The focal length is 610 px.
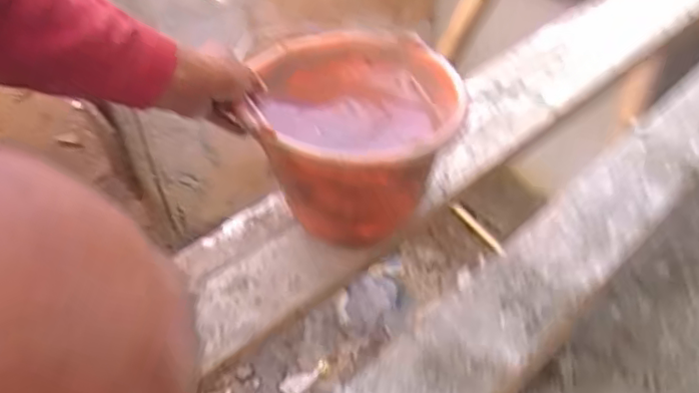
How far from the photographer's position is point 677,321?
0.73 m

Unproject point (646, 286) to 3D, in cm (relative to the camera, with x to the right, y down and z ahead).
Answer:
(38.0, 11.5, 77.7)

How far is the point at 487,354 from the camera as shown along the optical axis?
56.6cm

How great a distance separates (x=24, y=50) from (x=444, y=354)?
430 millimetres

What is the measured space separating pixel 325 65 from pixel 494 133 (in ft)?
0.86

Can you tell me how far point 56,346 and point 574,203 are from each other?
25.36 inches

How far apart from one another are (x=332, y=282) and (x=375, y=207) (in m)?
0.10

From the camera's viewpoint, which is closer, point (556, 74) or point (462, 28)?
point (556, 74)

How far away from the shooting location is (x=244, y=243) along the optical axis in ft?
2.30

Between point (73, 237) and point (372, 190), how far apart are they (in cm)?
44.9

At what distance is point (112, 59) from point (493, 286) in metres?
0.41

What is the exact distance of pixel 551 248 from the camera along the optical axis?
2.179ft

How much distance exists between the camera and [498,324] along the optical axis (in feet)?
1.91

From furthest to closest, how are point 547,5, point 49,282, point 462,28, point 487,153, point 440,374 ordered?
1. point 547,5
2. point 462,28
3. point 487,153
4. point 440,374
5. point 49,282

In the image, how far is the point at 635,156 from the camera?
744 mm

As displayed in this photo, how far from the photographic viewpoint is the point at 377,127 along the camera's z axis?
64.8 cm

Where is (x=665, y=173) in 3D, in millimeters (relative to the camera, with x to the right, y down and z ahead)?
(379, -27, 730)

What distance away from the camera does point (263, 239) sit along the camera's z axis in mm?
702

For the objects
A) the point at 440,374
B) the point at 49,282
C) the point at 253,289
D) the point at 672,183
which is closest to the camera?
the point at 49,282

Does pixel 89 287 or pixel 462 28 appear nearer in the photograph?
pixel 89 287

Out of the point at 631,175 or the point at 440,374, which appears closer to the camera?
the point at 440,374

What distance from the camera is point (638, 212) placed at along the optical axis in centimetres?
69.4

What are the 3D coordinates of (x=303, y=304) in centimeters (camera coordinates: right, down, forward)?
(-4.9, 11.5, 64.7)
